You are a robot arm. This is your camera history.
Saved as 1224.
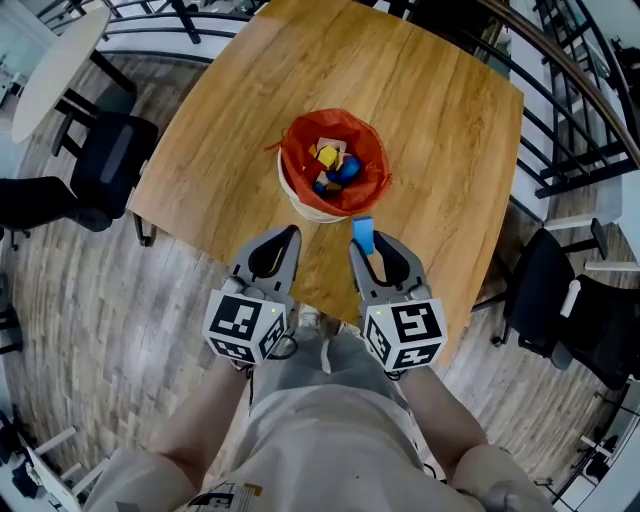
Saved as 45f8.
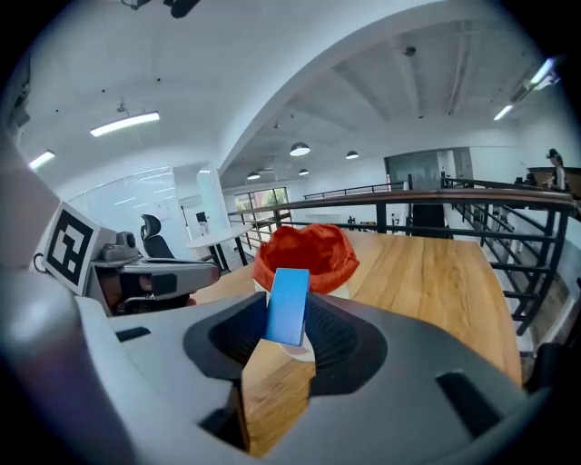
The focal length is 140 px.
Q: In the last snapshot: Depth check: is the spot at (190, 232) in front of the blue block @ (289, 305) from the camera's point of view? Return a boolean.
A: False
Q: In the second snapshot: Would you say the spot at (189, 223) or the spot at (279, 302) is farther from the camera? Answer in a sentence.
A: The spot at (189, 223) is further away.
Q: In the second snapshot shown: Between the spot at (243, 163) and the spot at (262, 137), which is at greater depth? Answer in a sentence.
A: My answer is the spot at (243, 163).
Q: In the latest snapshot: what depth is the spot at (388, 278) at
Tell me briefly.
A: Somewhere near 0.40 m.
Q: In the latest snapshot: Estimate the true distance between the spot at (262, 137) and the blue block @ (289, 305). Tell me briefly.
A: ~5.64 m
